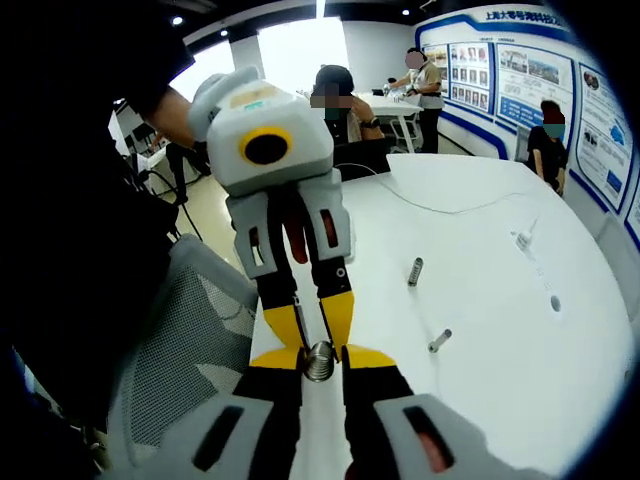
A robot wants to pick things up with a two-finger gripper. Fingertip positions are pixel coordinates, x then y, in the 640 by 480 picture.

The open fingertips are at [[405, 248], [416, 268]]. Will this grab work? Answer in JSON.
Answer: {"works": false, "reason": "finger_hits_object"}

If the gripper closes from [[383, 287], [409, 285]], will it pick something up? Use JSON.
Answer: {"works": false, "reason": "misses"}

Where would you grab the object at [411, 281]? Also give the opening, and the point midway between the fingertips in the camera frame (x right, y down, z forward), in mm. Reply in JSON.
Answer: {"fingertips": [[405, 269], [425, 276]], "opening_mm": 36, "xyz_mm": [146, 40, 311]}

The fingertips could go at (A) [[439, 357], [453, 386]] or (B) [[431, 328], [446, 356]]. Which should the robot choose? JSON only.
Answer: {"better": "B", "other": "misses"}

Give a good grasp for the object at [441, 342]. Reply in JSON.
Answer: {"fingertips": [[427, 342], [450, 341]]}

